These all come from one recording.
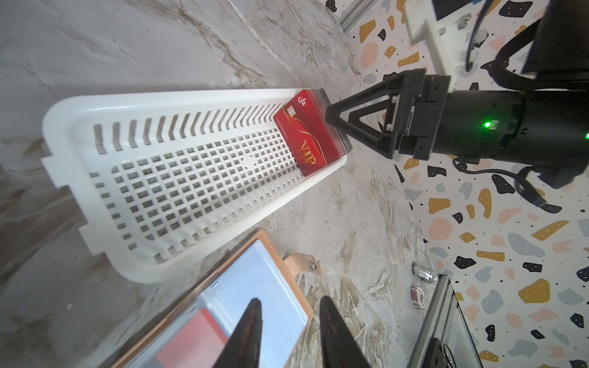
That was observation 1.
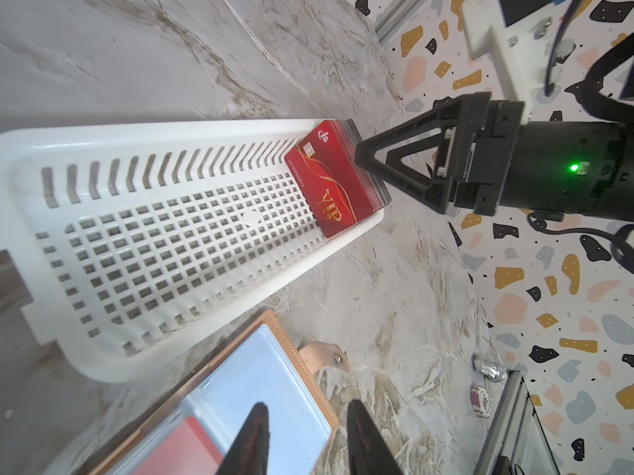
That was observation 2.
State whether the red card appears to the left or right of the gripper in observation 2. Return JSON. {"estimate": "left"}
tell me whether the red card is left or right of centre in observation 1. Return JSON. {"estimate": "left"}
